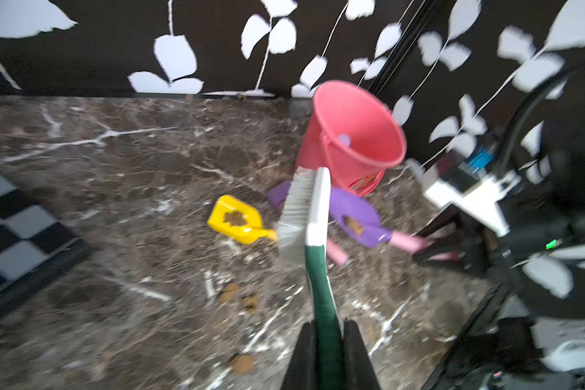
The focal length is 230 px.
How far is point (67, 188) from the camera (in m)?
0.336
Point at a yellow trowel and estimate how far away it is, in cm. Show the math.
Position in the image: (234, 218)
Edges: (237, 240), (253, 207)
Apparent size = sqrt((253 - 237)^2 + (240 - 207)^2) = 37 px
True size ≈ 6.3 cm
Distance from the camera = focal length * true size / apparent size = 230 * 6.3 / 37 = 39.2 cm
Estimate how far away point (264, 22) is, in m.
0.513
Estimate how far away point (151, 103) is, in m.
0.468
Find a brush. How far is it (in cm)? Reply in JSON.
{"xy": [303, 221], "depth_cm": 13.3}
